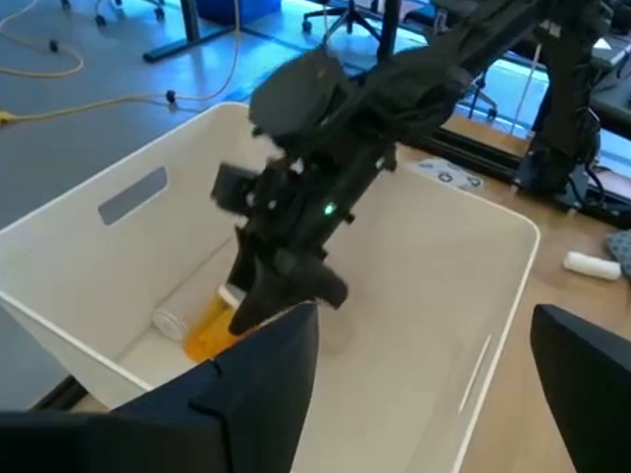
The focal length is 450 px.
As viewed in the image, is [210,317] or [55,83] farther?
[55,83]

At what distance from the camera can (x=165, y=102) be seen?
2587 millimetres

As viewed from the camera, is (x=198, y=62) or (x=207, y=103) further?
(x=198, y=62)

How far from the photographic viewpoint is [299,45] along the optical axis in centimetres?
325.1

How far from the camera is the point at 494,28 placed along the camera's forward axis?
0.401m

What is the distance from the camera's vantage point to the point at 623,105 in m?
0.907

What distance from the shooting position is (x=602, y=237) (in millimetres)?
710

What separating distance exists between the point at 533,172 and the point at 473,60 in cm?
46.5

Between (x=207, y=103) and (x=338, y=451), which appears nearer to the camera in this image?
(x=338, y=451)

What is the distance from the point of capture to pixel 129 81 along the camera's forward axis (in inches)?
107.19

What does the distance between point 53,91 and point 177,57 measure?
0.738m

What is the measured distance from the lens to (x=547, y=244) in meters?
0.694

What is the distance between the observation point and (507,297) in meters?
0.375

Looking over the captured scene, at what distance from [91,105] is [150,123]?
350 millimetres

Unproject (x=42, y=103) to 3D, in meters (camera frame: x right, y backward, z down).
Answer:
(-1.383, -2.493, -0.677)

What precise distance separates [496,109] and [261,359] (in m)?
3.043

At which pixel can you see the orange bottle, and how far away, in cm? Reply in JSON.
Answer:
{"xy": [208, 329], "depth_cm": 53.3}

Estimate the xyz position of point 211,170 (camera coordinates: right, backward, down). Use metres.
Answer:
(-0.117, -0.538, -0.075)
